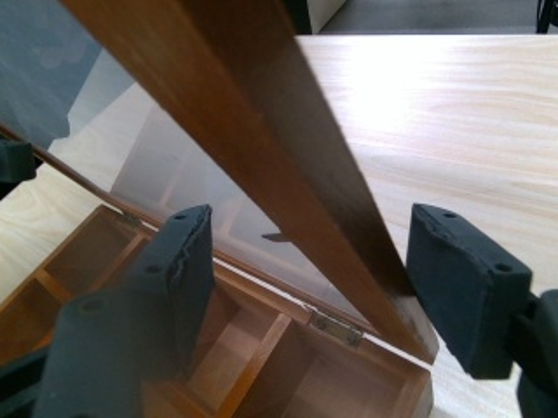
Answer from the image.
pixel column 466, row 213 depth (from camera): 10 in.
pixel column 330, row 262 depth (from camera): 3 in.
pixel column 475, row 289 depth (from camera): 3 in.
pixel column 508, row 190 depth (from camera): 10 in.
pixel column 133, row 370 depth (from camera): 2 in.
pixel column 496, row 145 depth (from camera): 11 in.
